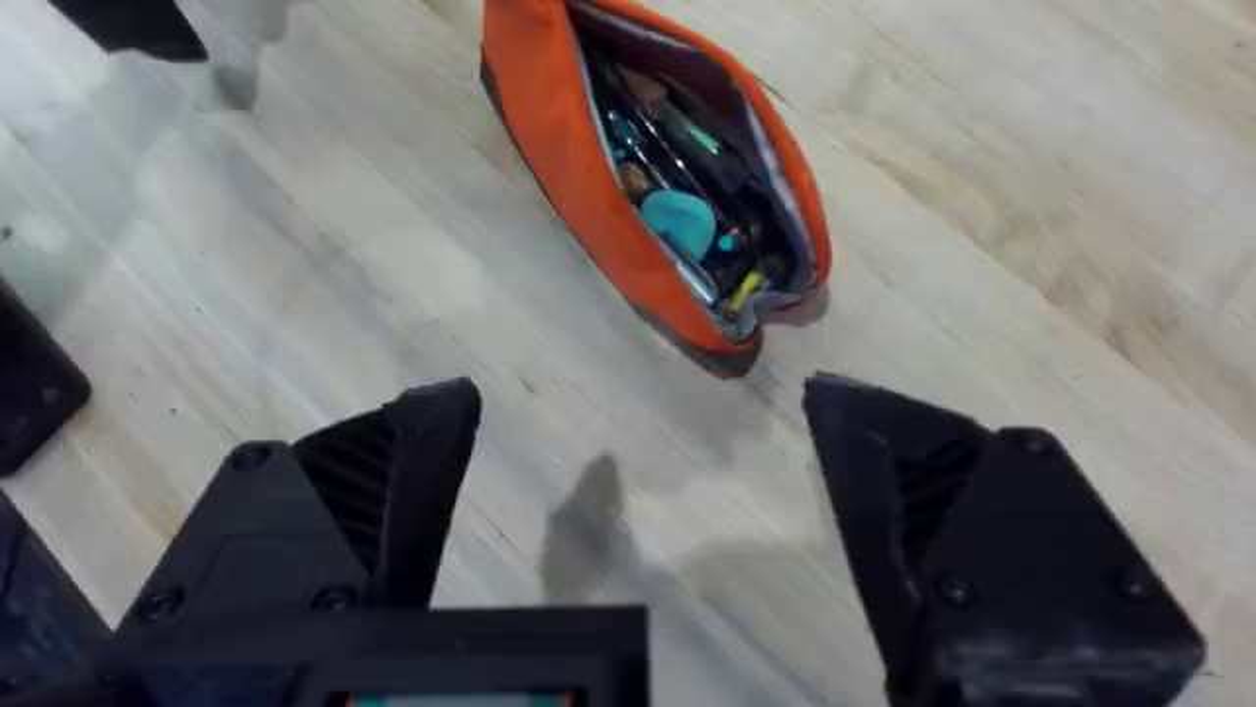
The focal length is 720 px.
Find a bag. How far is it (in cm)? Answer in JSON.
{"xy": [656, 144], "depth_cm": 36.1}
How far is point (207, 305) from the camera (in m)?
0.403
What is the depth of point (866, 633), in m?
0.339
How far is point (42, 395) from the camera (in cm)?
38.9
